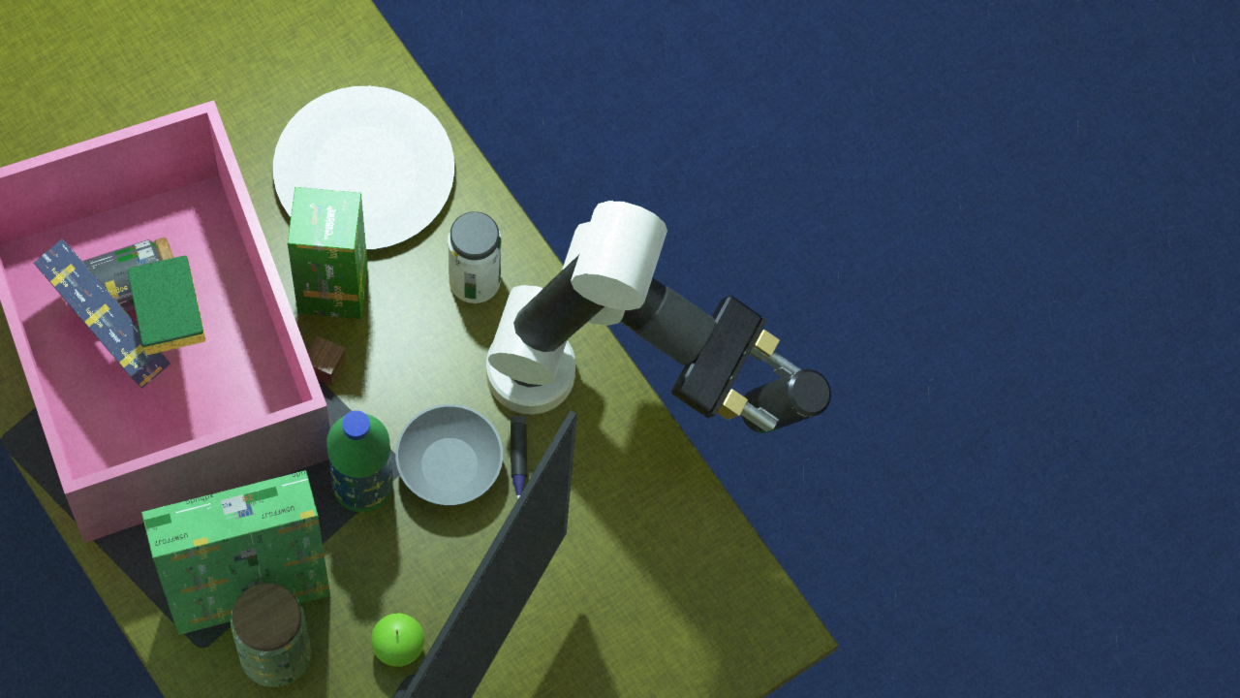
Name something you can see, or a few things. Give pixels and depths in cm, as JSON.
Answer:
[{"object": "can", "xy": [790, 398], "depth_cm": 321.0}, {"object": "box", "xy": [236, 548], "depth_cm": 307.7}]

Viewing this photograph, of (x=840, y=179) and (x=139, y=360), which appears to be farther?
(x=840, y=179)

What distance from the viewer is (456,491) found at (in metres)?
3.366

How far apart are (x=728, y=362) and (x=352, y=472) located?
436 millimetres

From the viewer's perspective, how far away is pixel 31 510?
13.062 feet

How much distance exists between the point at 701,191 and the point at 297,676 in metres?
1.211

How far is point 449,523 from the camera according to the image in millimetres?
3357

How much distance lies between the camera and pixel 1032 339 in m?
4.143

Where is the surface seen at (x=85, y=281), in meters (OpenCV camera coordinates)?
(-0.609, -0.077, 3.322)

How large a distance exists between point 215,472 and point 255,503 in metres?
0.236

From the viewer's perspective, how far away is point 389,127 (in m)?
3.536

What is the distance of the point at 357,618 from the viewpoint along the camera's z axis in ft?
10.857

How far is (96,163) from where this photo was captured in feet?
11.030

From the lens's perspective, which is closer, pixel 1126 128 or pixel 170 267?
pixel 170 267

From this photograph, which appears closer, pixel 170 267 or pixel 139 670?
pixel 170 267

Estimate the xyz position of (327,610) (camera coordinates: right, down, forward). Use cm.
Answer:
(-33.2, 29.7, 331.1)

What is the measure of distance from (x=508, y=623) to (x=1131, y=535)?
1.202 metres

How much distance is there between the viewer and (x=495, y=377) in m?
3.389
